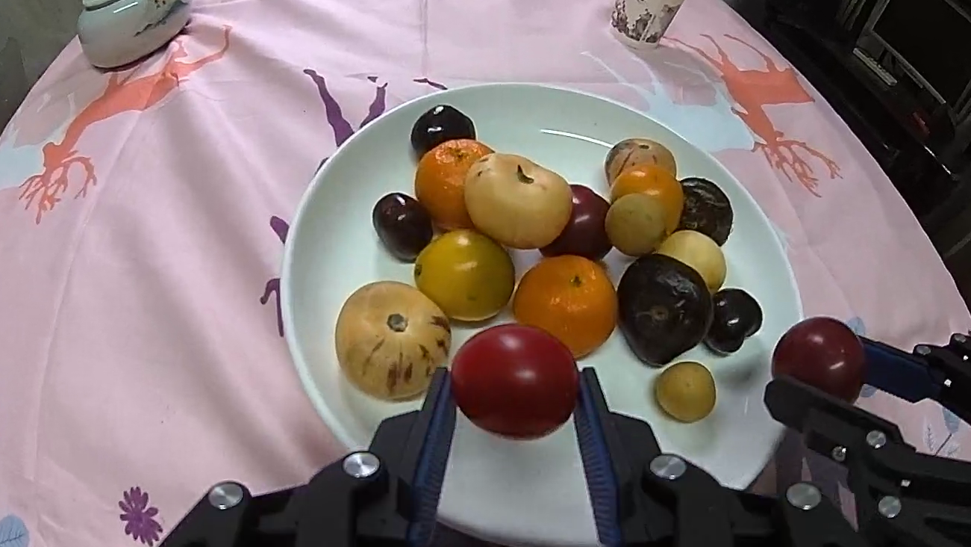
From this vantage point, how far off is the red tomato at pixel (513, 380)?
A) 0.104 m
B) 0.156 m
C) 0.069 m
A) 0.104 m
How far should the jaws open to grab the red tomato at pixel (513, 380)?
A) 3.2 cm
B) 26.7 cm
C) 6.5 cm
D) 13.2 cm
A) 3.2 cm
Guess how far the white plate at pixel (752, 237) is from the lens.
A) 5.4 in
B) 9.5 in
B) 9.5 in
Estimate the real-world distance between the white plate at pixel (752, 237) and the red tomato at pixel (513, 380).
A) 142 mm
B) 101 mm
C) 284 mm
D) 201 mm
D) 201 mm
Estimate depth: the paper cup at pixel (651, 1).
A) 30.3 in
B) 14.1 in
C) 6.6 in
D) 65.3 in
B) 14.1 in
